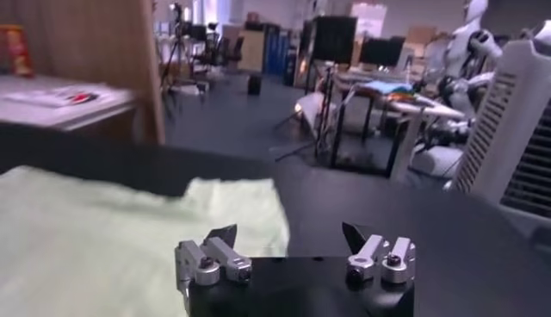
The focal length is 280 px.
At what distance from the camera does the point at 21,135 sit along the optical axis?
2.217 ft

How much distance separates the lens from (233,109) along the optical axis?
4.128 metres

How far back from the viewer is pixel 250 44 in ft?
23.839

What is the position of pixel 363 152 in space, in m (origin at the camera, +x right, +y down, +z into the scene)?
(0.925, -0.106, 3.019)

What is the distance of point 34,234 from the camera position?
1.257ft

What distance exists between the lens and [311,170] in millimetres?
657

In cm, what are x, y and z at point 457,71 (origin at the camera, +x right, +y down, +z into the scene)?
(152.9, -76.8, 237.5)

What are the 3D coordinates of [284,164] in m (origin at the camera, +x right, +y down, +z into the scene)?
(0.018, 0.005, 0.667)

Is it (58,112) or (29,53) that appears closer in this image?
(58,112)

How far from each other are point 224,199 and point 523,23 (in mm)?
8290

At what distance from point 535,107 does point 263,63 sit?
711.0cm

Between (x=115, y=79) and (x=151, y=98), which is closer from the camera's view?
(x=151, y=98)

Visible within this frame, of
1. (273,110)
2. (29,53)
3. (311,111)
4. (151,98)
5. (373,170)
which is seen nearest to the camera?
(151,98)

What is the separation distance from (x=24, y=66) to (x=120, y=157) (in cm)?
108.5

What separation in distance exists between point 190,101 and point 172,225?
13.809 feet

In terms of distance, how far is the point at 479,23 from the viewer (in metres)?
2.262

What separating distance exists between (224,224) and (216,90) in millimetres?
5112

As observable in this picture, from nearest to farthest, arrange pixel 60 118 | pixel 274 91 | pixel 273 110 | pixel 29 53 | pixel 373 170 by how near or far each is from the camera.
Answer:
1. pixel 60 118
2. pixel 29 53
3. pixel 373 170
4. pixel 273 110
5. pixel 274 91

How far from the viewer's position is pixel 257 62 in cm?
745.9

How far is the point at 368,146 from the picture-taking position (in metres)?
3.234

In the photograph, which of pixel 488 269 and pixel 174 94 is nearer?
pixel 488 269

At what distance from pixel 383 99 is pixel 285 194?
4.266 feet

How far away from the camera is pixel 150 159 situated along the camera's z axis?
63.4cm
